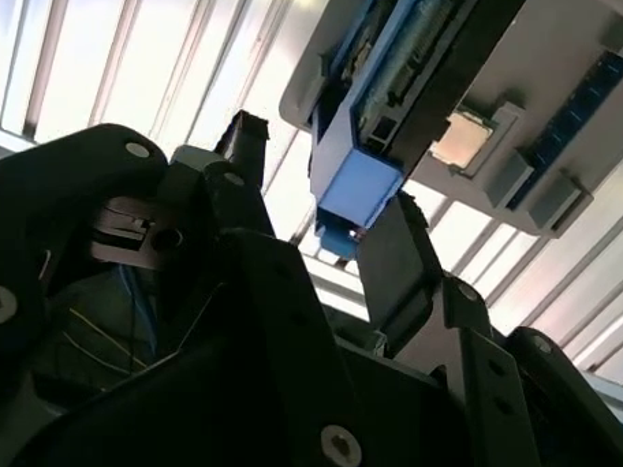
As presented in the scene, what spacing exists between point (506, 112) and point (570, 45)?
51 millimetres

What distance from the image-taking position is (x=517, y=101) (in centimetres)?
33.2

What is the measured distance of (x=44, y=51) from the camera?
1.067 feet

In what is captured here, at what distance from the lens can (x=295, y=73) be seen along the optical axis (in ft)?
1.079

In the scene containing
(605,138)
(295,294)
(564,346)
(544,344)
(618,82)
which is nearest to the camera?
(295,294)

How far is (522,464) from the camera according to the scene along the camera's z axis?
0.267ft

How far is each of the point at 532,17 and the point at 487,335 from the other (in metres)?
0.253

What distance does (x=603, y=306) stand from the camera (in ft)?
1.427

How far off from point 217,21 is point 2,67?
0.473 feet

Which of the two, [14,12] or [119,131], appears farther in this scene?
[14,12]

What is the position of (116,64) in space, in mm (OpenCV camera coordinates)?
(-122, -106, 330)

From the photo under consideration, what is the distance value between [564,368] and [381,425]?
0.057m

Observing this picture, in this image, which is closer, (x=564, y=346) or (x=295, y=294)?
(x=295, y=294)

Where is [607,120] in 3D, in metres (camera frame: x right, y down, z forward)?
(0.184, -0.070, 0.341)

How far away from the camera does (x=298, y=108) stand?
335 mm

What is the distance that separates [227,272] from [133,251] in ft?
0.077

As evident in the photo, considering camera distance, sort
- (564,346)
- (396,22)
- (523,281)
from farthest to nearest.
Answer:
(564,346), (523,281), (396,22)

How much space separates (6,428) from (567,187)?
1.155 ft

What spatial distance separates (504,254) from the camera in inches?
16.04

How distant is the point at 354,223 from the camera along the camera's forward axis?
20.6 centimetres

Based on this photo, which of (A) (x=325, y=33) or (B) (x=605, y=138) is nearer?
(A) (x=325, y=33)

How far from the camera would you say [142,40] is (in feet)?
1.054

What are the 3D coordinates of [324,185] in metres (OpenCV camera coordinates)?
(0.005, -0.018, 0.204)
